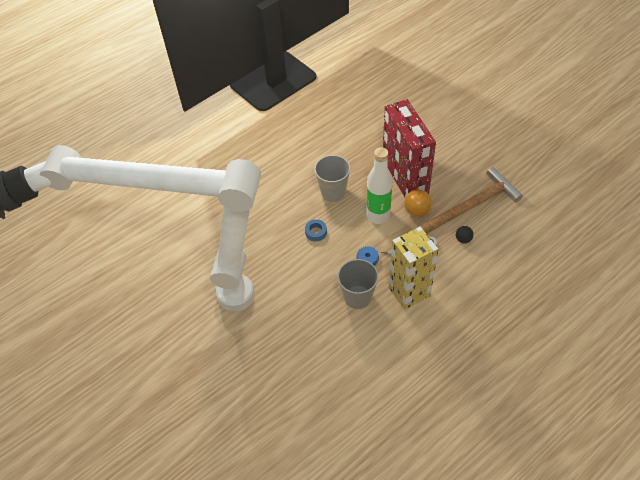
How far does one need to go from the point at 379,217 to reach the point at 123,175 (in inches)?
25.09

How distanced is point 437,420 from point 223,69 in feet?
3.51

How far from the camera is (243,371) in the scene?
151.9 centimetres

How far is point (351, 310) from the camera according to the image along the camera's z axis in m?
1.59

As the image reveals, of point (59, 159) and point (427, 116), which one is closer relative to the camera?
point (59, 159)

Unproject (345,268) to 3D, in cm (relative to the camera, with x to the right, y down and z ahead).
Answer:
(5.8, 6.4, 156.8)

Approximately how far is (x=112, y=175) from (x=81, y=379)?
46.9 centimetres

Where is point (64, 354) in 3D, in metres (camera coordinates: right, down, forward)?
(-0.575, 0.258, 1.561)

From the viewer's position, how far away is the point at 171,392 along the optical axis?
1.50m

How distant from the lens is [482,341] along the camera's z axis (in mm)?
1536

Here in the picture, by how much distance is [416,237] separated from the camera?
1.47 m

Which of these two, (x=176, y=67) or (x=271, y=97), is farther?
(x=271, y=97)

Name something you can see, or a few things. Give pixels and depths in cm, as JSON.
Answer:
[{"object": "hammer", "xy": [475, 200], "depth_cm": 173.3}, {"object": "monitor", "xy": [241, 45], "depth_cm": 186.6}]

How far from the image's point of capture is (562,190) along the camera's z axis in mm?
1771

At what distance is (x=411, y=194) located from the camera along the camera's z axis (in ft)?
5.61

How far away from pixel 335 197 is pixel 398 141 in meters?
0.21

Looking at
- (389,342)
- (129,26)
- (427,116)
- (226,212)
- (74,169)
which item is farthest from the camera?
(129,26)

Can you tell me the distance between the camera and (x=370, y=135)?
190.9 cm
